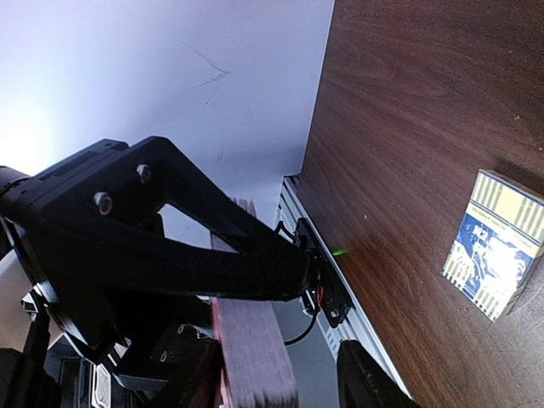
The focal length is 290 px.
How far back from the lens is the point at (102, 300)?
9.7 centimeters
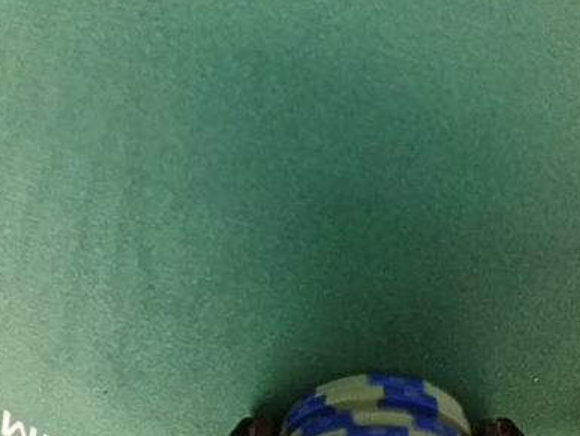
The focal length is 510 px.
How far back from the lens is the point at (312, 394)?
9.1 centimeters
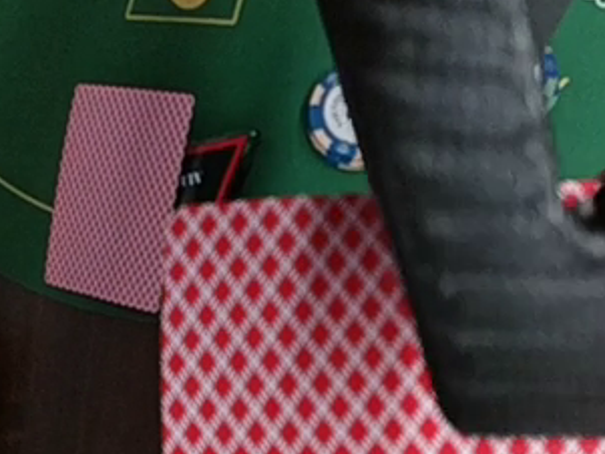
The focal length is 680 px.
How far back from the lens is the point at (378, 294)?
7.4 centimeters
